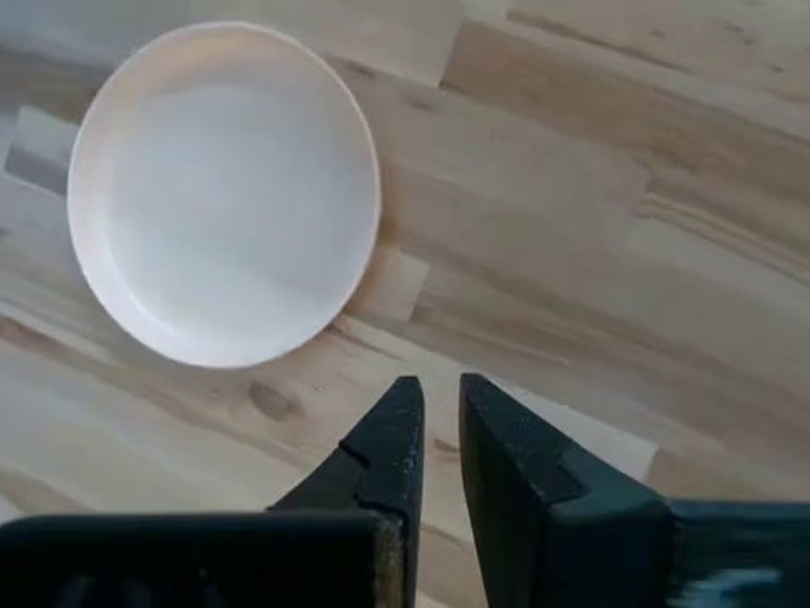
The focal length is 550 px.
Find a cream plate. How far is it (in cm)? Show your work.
Position in the image: (226, 191)
Endpoints: (68, 195), (380, 195)
Size in the image = 380 − 68 = 312 px
True size ≈ 18.5 cm
Distance = focal length × true size / size in the image = 550 × 18.5 / 312 = 32.6 cm
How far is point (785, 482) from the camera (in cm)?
27.1
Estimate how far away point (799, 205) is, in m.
0.262
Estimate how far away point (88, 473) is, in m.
0.351
